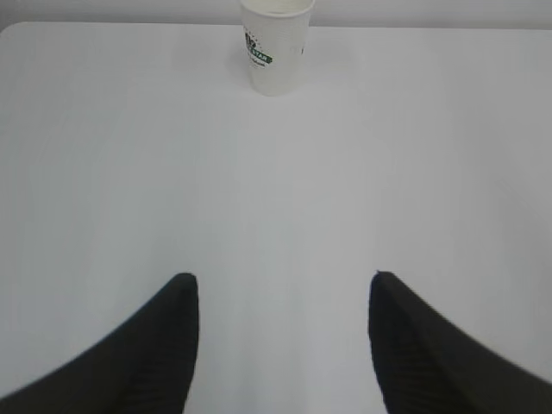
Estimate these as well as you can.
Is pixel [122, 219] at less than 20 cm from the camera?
No.
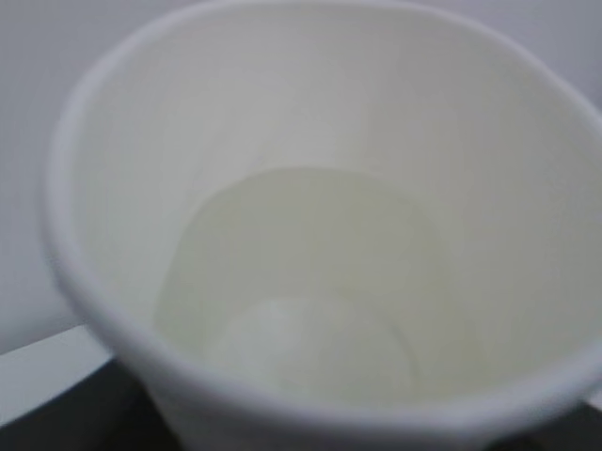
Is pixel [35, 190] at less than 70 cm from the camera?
Yes.
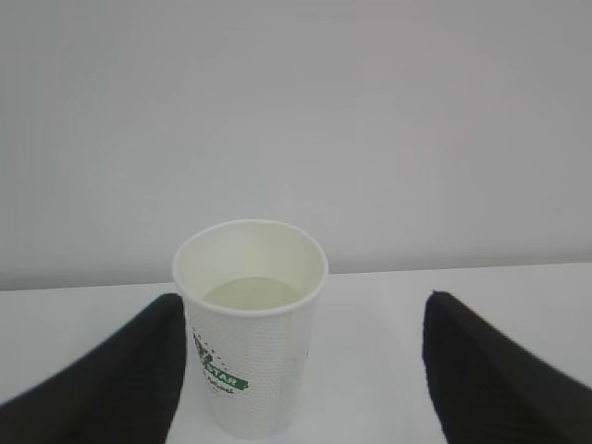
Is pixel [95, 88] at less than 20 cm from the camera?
No.
